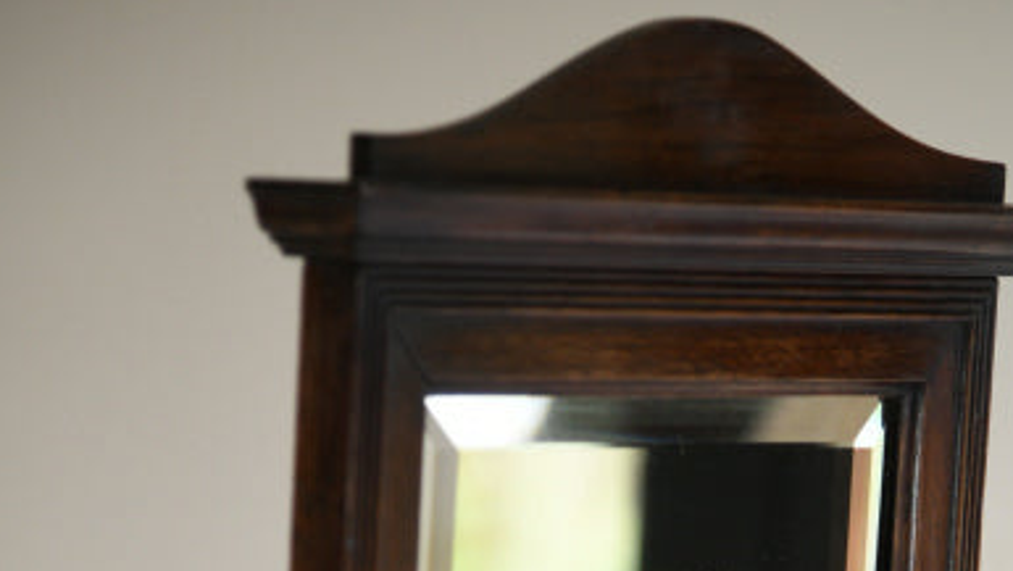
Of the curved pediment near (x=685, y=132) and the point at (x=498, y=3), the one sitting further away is the point at (x=498, y=3).
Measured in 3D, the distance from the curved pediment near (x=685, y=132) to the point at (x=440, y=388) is 11.6 centimetres.
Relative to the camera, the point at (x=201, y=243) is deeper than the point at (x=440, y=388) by 39.0 centimetres.
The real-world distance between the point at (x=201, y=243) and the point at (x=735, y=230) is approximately 41.4 centimetres.
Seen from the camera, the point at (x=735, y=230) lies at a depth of 119.3 centimetres.
